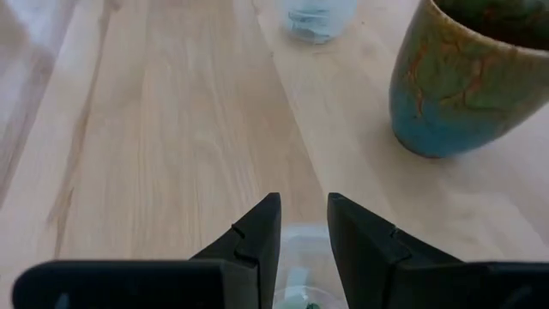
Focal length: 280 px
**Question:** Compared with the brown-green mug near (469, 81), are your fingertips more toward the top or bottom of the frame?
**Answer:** bottom

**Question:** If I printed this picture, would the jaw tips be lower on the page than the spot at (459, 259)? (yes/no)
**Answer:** no

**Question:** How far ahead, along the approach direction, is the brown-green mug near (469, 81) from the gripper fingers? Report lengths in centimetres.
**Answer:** 7

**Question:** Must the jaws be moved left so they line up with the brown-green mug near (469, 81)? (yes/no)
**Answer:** no

